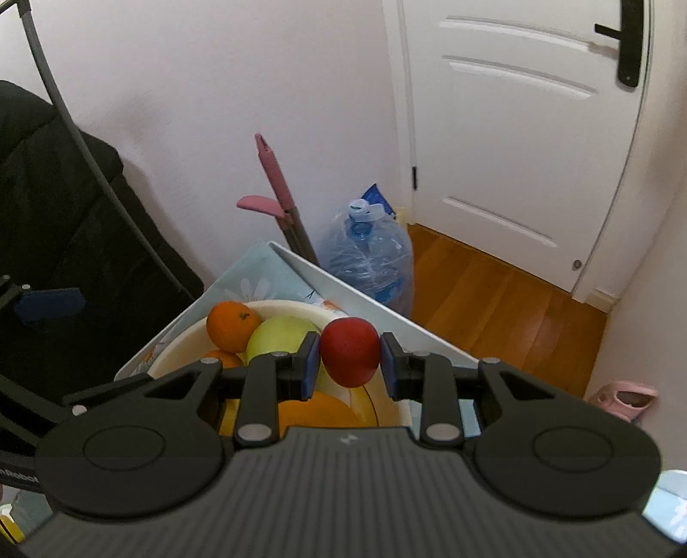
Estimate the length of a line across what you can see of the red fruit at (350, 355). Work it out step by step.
True span ≈ 3.1 cm
Opposite edges: (350, 317), (350, 388)
Span in pixels = 388 − 317 = 71 px
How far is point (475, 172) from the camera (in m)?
1.050
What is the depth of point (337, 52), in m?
0.782
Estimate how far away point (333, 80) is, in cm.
82.5
